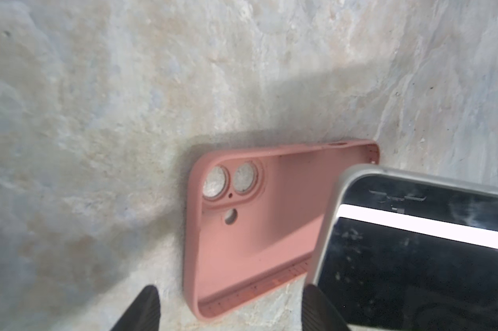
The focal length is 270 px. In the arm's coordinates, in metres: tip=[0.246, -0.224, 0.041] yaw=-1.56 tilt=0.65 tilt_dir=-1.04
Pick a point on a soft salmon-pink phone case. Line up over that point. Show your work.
Soft salmon-pink phone case: pixel (249, 252)
Where the gripper would land: (194, 264)
Gap right in the picture: about 0.035 m
Gap up in the picture: about -0.009 m (measured in the arm's xy plane; from this camera angle, the point appears above the landing spot)
Picture right, in the arm's axes = (cos(yaw), sin(yaw)) = (cos(-1.56), sin(-1.56)) = (0.011, -1.000)
Picture up, in the arm's axes = (-sin(yaw), cos(yaw)) = (1.000, 0.011)
Move = gap right * picture right + gap up * picture up = 0.035 * (0.011, -1.000) + (-0.009) * (1.000, 0.011) = (-0.009, -0.035) m
Target = tip + move = (0.246, -0.224) + (-0.009, -0.035) = (0.237, -0.259) m
Distance to move = sqrt((-0.009)^2 + (-0.035)^2) = 0.036 m
Lined up already (within 0.02 m)? 0.036 >= 0.02, so no
